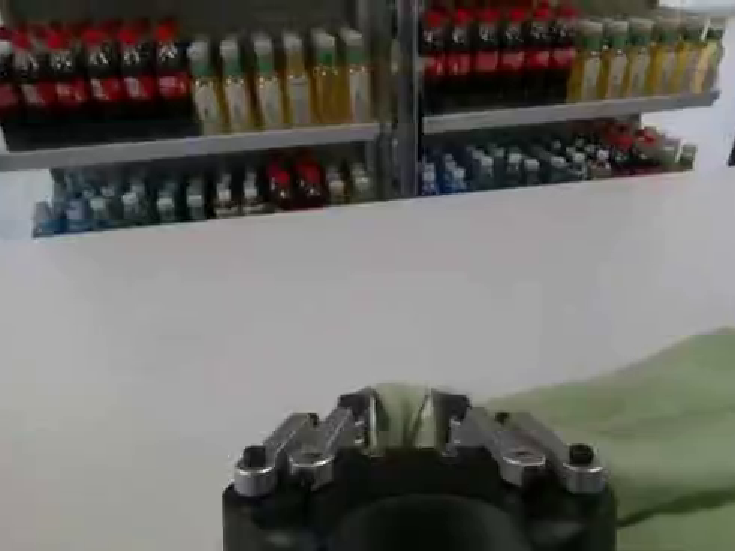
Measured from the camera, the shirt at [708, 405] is 11.1 in away.
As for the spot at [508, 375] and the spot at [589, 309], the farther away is the spot at [589, 309].
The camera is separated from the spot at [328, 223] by 21.1 in.
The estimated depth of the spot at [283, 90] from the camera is 46.3 in.
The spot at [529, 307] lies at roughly 15.1 in from the camera.
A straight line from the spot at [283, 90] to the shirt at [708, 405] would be 43.5 in long.
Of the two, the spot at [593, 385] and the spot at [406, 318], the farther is the spot at [406, 318].
